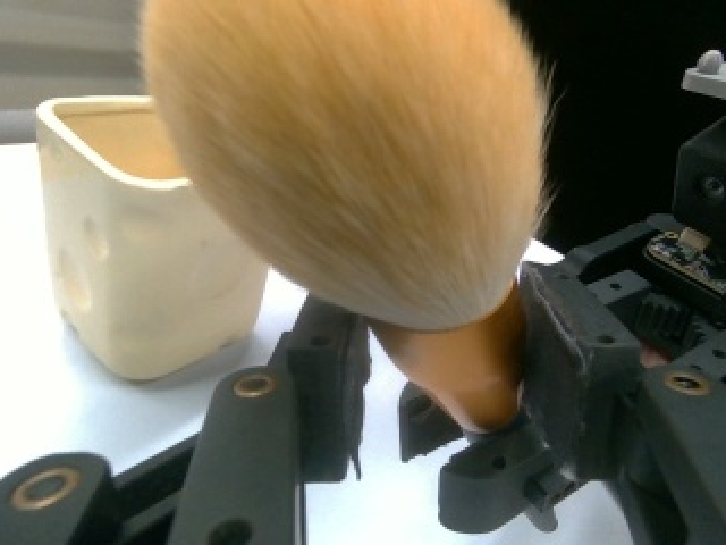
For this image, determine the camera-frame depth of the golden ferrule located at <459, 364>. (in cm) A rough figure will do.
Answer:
10 centimeters
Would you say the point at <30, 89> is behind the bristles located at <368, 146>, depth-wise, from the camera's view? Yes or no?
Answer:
Yes
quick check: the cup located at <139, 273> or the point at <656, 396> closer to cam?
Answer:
The point at <656, 396>
